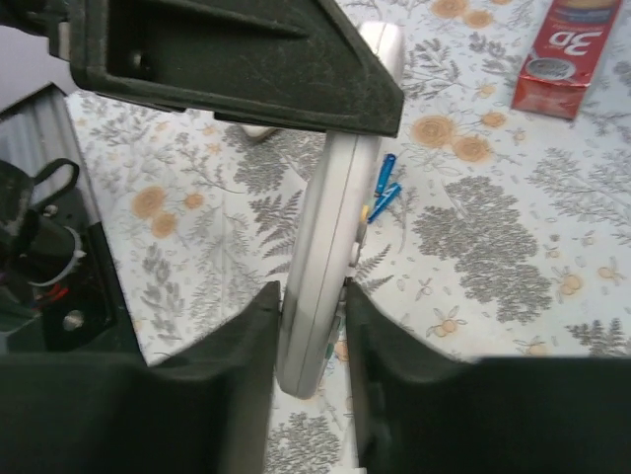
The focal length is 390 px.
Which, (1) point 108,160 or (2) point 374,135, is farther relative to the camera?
(1) point 108,160

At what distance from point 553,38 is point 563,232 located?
0.178 meters

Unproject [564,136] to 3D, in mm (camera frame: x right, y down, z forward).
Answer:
(218, -91, 336)

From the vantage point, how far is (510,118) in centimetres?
35.6

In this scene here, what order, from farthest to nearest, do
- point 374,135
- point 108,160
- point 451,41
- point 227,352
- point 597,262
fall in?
1. point 108,160
2. point 451,41
3. point 597,262
4. point 374,135
5. point 227,352

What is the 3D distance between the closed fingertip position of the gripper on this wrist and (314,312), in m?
0.020

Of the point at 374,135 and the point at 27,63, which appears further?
the point at 27,63

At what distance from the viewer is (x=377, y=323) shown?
0.101 m

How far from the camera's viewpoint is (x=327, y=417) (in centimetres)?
28.3

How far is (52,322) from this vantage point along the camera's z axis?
0.374 meters

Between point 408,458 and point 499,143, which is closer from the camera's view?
point 408,458

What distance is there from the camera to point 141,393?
1.45 inches

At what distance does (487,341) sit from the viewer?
28.0cm

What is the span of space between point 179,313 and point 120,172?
0.667 feet

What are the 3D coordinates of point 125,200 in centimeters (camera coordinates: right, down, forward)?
(-20.9, -4.4, 42.4)

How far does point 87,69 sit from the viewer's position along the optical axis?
9.4 cm

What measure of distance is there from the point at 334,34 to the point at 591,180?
303 mm

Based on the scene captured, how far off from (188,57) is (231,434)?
9.4 cm

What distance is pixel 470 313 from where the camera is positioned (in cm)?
29.1

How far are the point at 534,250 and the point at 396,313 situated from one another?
118 mm

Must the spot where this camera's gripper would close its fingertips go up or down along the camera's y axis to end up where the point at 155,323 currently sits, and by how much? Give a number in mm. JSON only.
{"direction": "down", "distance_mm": 55}

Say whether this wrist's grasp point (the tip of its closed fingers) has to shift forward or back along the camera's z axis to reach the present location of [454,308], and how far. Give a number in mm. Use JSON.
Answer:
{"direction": "forward", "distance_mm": 146}

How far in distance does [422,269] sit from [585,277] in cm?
11.7

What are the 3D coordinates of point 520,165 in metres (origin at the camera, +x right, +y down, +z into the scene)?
(0.177, -0.066, 0.333)

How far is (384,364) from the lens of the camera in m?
0.072

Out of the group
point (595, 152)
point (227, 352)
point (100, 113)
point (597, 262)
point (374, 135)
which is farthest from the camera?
point (100, 113)

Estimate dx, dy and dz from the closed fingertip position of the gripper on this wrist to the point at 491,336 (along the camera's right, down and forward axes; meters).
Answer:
(0.129, 0.050, 0.132)
